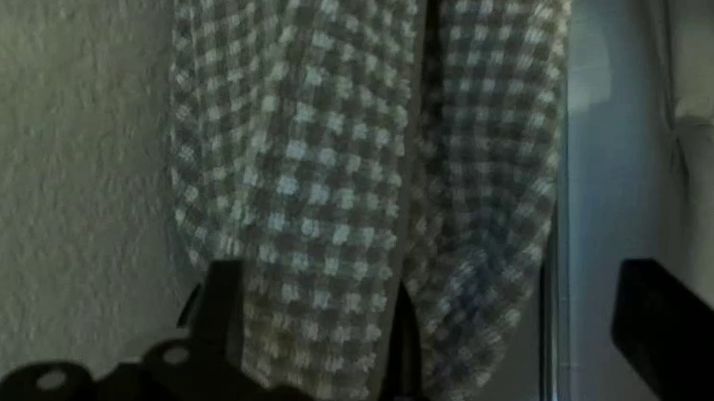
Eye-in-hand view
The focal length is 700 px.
Input: Range to point (683, 111)?
Output: about 90.3 cm
Input: Hey, which is nearer the camera, point (350, 350) or point (488, 256)?
Output: point (350, 350)
Input: Looking at this photo, what's the depth of point (555, 58)?
Output: about 21.3 cm
Input: What depth would a depth sensor at the camera report for point (219, 70)?
Output: about 20.4 cm
Input: Determine the distance from point (219, 70) to point (488, 256).
Output: about 9.9 cm
Input: Distance of point (56, 195) from the lens?
Output: about 19.9 cm
Input: What's the z-distance of point (223, 41) from the camera?
Output: about 20.4 cm
